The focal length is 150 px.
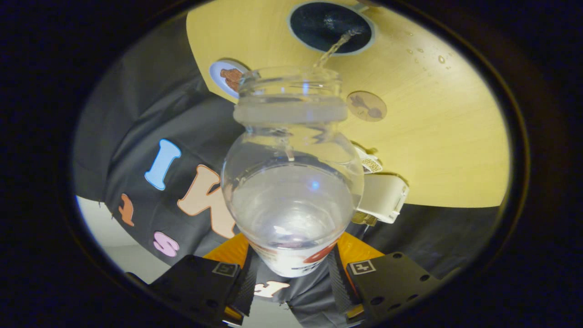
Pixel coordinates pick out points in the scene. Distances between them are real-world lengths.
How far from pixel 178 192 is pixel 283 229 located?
783mm

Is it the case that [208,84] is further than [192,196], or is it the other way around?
[192,196]

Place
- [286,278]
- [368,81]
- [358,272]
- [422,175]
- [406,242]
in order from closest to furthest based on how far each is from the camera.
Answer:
[358,272]
[368,81]
[422,175]
[406,242]
[286,278]

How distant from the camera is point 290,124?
55 mm

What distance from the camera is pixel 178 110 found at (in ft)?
1.804

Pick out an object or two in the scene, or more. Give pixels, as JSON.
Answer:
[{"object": "pale wooden round table", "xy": [432, 150]}, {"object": "dark round cup", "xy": [314, 22]}, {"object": "tipped clear round-bellied plastic bottle", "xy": [291, 182]}]

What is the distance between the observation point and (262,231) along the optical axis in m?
0.064

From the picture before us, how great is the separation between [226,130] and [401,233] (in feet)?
3.535

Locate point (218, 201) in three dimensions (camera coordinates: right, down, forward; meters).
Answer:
(-0.363, 0.170, 0.627)

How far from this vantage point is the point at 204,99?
23.02 inches

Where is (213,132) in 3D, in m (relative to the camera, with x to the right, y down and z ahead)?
(-0.390, -0.207, 0.621)

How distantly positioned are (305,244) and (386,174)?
47.7 centimetres

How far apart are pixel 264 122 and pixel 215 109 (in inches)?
29.46

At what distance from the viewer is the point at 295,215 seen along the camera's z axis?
63 millimetres

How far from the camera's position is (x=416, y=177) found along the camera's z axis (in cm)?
32.9

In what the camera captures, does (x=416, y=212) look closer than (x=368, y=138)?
No

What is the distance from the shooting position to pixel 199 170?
1.996 ft

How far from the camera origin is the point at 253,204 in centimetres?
6.4
